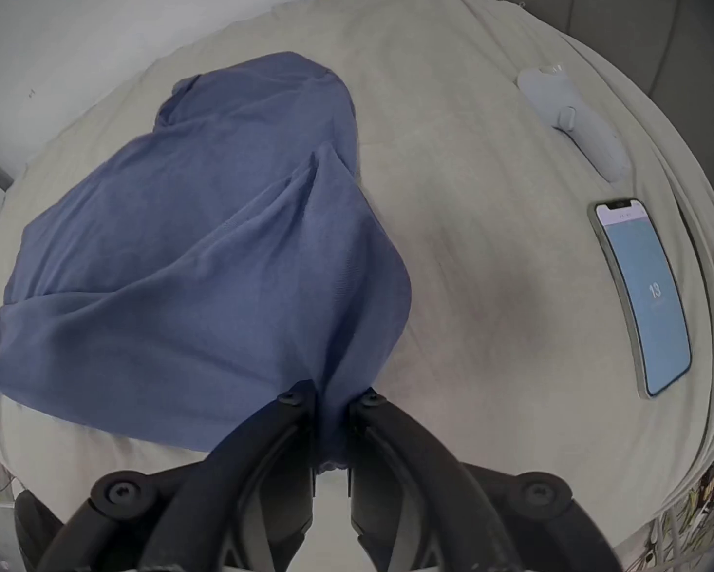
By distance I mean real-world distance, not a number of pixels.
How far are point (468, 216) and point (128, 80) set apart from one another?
3.410ft

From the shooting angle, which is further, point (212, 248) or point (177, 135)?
point (177, 135)

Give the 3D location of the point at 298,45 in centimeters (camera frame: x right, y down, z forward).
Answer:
(-7.8, -35.1, 29.6)

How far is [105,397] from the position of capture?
14.5cm

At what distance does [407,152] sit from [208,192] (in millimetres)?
164

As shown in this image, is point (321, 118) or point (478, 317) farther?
point (321, 118)

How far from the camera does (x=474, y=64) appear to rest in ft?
0.708

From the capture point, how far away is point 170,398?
0.484 feet

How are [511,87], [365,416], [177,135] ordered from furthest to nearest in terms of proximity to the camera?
[177,135]
[511,87]
[365,416]

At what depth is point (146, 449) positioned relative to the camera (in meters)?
0.142

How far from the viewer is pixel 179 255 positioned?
180 millimetres

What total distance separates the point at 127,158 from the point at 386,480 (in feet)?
1.271

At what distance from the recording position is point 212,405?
14.7 centimetres

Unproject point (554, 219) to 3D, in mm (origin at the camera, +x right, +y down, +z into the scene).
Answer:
(136, -42, 156)

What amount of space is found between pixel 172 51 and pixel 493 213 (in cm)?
99.3

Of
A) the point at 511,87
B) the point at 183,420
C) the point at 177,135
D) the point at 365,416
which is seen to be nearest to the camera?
the point at 365,416

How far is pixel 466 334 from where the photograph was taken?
14.5cm

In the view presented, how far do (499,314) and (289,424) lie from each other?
0.125 meters

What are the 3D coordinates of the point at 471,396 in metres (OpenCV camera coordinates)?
(0.061, 0.059, 0.134)

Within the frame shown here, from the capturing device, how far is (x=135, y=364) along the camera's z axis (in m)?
0.153

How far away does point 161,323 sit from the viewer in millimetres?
161

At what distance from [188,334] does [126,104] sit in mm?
618

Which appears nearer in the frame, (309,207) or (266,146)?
(309,207)
